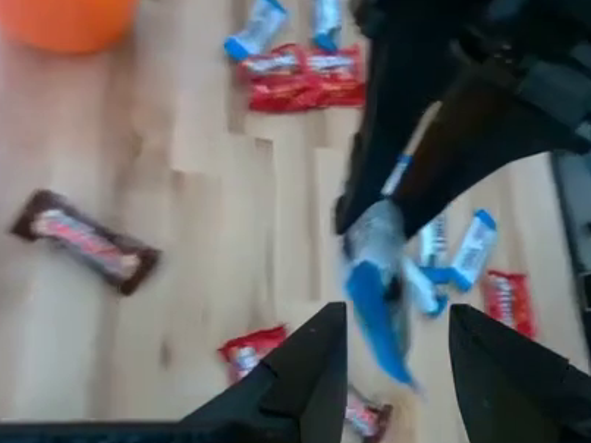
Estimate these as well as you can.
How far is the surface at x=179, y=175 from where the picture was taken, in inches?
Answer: approx. 16.7 inches
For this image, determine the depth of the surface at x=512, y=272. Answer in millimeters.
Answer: approx. 497 millimeters
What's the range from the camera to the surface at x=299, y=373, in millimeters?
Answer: approx. 70 millimeters
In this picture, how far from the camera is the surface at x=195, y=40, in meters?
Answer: approx. 0.476 meters
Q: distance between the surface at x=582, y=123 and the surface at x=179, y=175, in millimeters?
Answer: approx. 350 millimeters
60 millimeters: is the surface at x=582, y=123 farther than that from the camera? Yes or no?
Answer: yes
